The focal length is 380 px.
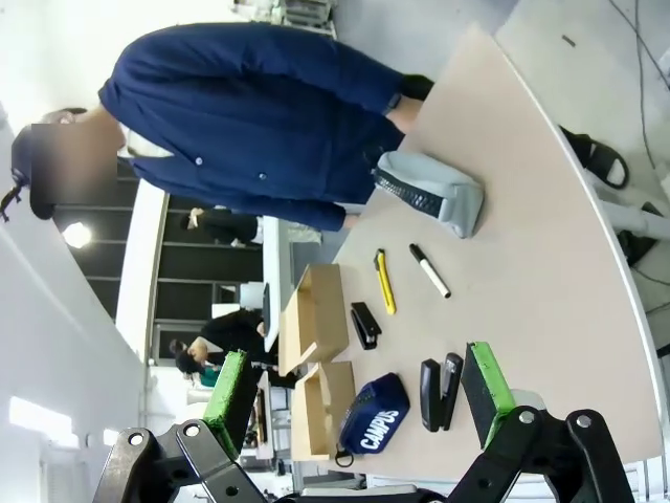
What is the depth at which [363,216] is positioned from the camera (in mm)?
905

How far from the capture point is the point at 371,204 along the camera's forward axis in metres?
0.87

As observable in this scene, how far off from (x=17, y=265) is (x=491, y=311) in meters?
2.70

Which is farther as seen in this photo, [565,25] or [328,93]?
[565,25]

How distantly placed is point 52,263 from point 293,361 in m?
2.48

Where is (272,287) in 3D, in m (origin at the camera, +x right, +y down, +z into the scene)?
(-0.381, 0.171, 2.299)

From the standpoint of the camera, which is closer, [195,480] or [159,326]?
[195,480]

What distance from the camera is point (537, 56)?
1230 millimetres

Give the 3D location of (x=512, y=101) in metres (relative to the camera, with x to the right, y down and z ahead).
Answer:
(0.224, -0.200, 0.422)

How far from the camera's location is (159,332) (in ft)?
20.18

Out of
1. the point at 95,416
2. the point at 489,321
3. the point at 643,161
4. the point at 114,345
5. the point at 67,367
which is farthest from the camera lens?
the point at 114,345

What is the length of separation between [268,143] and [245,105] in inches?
3.76

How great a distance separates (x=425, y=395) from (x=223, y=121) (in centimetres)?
61.5

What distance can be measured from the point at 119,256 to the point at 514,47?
645.6 centimetres

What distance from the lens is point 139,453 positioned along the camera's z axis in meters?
0.08

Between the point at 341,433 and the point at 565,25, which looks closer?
the point at 341,433

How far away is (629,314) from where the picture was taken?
0.875ft

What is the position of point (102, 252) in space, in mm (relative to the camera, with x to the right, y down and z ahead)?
(-4032, -129, 5774)

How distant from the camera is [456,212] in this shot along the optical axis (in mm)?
472

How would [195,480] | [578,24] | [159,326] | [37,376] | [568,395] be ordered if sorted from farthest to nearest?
[159,326]
[37,376]
[578,24]
[568,395]
[195,480]

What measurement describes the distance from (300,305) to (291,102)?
64.4cm

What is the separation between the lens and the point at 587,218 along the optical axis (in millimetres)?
320

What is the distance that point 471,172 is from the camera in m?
0.51
